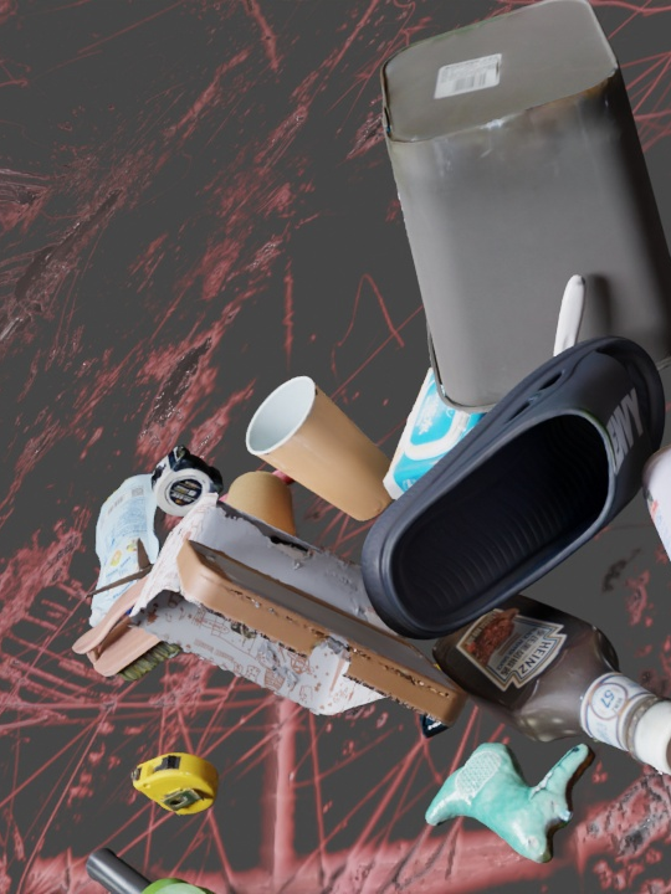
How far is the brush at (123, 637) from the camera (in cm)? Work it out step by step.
Edge pixels: (146, 575), (76, 654)
Physical span parallel to the image plane: about 10.0 cm
Apparent span = sqrt((146 - 76)^2 + (654 - 575)^2) = 106 px
Focal length: about 1140 px
Depth = focal length * physical span / apparent span = 1140 * 10.0 / 106 = 107.5 cm
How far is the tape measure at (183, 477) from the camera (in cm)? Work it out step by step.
Edge pixels: (157, 508), (218, 471)
Physical span parallel to the image plane: about 7.5 cm
Apparent span = sqrt((218 - 157)^2 + (508 - 471)^2) = 71 px
Depth = focal length * physical span / apparent span = 1140 * 7.5 / 71 = 120.4 cm
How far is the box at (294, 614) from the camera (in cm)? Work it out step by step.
Edge pixels: (159, 555), (460, 697)
Physical span parallel to the image plane: about 22.1 cm
Apparent span = sqrt((460 - 159)^2 + (697 - 555)^2) = 333 px
Depth = focal length * physical span / apparent span = 1140 * 22.1 / 333 = 75.7 cm
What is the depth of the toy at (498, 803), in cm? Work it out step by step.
Edge pixels: (447, 777), (570, 820)
Physical span parallel to the image plane: about 7.7 cm
Apparent span = sqrt((570 - 447)^2 + (820 - 777)^2) = 130 px
Depth = focal length * physical span / apparent span = 1140 * 7.7 / 130 = 67.5 cm
